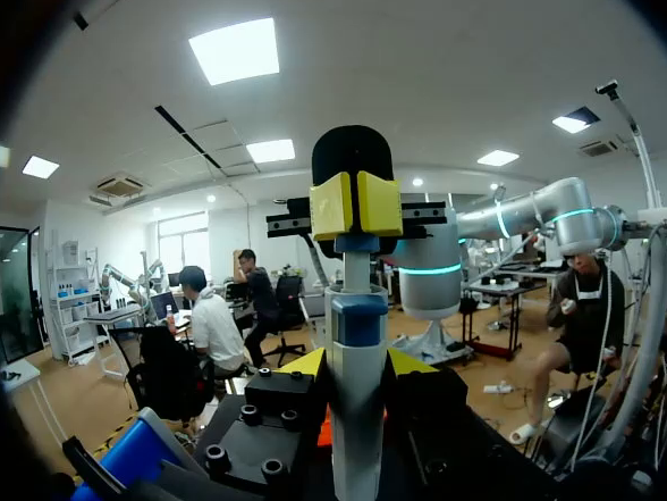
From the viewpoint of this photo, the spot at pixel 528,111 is 173 cm away.
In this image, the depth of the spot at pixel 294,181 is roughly 413 cm.
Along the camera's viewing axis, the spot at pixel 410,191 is 538 cm out.
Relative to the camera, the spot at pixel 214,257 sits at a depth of 498 cm.
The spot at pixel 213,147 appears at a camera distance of 254 cm.
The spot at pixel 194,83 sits 135 cm from the camera.
